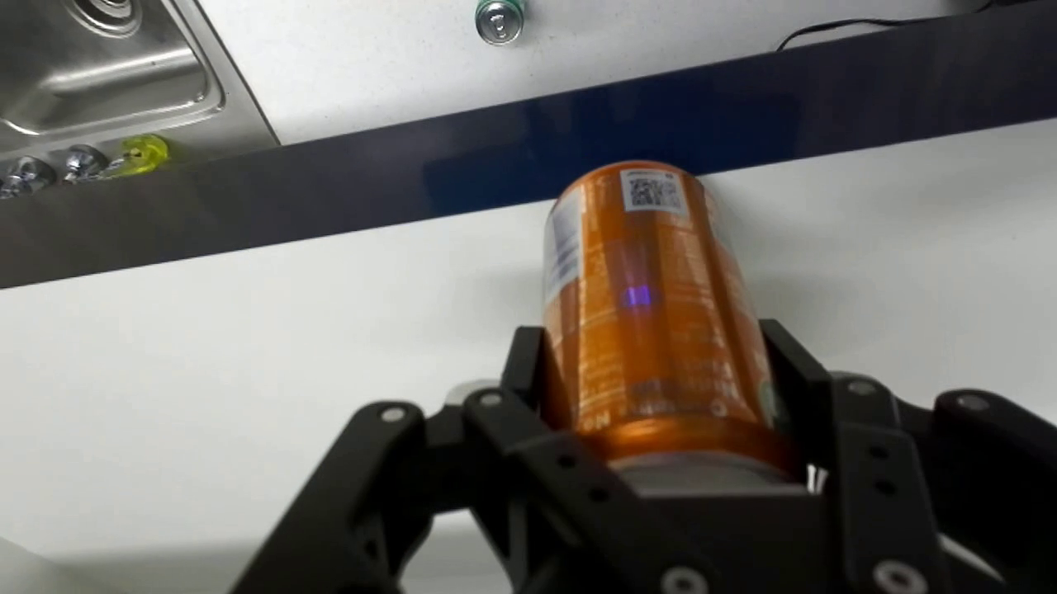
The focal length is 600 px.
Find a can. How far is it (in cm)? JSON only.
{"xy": [648, 271], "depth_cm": 14.6}
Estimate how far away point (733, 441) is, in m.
0.117
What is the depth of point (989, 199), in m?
0.196
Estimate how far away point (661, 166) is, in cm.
17.8
